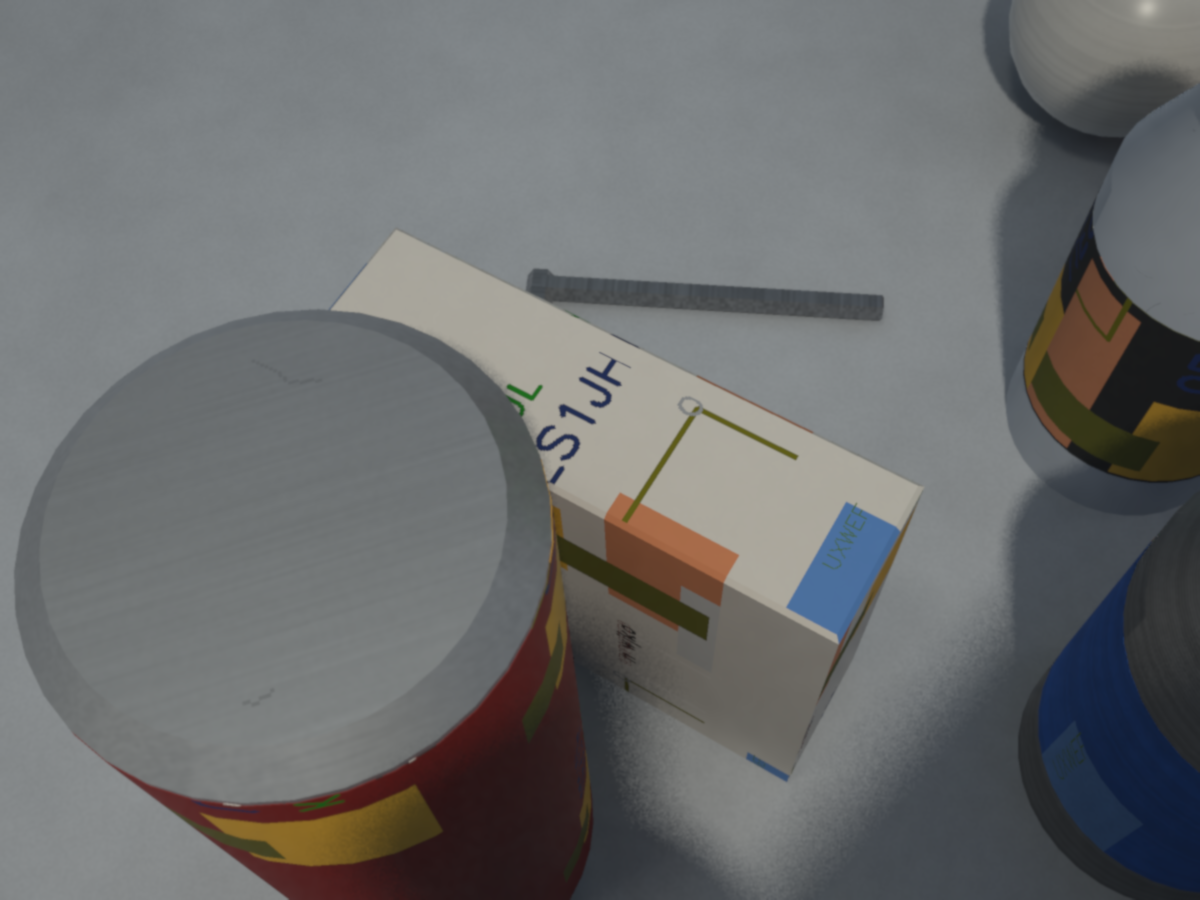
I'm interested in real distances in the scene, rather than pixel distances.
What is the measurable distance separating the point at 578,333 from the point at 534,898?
0.087m

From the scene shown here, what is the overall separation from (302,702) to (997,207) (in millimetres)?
236

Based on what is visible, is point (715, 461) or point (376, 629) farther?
point (715, 461)

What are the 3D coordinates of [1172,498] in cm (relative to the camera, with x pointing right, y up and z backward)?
(11.3, -1.0, -26.9)

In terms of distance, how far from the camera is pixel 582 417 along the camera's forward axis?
201 millimetres

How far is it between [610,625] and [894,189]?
0.456 ft

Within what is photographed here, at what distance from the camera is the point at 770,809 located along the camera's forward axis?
24.9 centimetres

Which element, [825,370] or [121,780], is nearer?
[121,780]

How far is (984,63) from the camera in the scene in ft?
1.087

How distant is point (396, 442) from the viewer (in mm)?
134

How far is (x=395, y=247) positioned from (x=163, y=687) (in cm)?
10.8

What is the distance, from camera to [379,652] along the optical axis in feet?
0.407

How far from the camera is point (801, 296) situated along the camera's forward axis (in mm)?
295

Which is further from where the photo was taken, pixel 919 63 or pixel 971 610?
pixel 919 63

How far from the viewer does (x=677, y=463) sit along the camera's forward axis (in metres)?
0.197

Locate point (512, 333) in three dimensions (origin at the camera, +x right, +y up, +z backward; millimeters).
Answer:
(-13, 18, -208)

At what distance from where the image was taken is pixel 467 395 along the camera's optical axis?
0.136 meters
